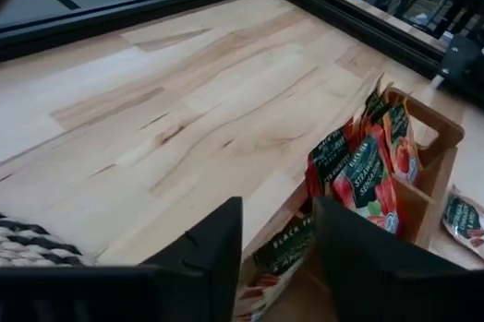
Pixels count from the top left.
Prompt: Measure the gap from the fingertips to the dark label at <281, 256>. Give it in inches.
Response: 0.7 in

